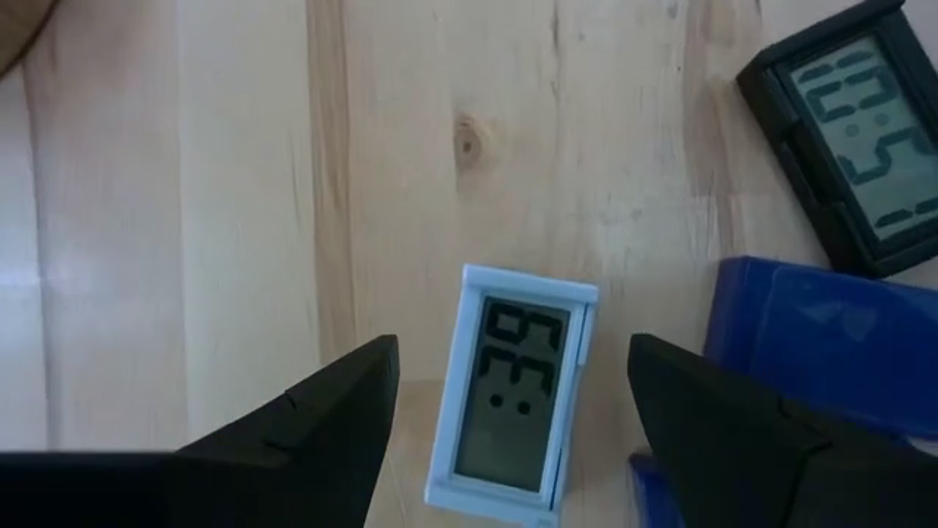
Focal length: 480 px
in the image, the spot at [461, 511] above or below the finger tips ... Below
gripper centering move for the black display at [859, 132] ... Right 3.1 inches, up 1.9 inches
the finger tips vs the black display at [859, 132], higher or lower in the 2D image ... Lower
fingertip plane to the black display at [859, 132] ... 0.7 inches
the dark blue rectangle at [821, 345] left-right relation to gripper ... Right
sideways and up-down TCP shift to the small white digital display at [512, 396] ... Left 0.0 inches, down 0.6 inches
